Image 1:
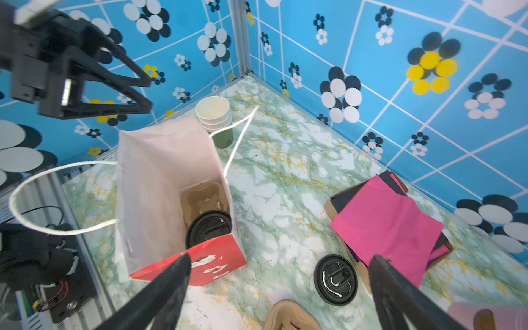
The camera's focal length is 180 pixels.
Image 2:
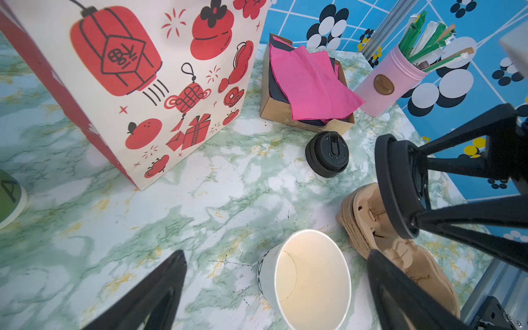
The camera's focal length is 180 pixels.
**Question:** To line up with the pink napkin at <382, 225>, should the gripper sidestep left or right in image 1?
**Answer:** right

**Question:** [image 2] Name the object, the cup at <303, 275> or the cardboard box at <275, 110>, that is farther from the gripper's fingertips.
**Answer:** cardboard box

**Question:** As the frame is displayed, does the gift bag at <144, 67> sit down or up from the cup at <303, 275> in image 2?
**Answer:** up

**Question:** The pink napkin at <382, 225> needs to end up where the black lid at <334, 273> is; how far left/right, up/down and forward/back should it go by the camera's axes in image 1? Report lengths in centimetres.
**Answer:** left by 13, down by 8, back by 5

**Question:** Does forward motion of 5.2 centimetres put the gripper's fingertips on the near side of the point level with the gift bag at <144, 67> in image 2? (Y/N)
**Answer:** Y.

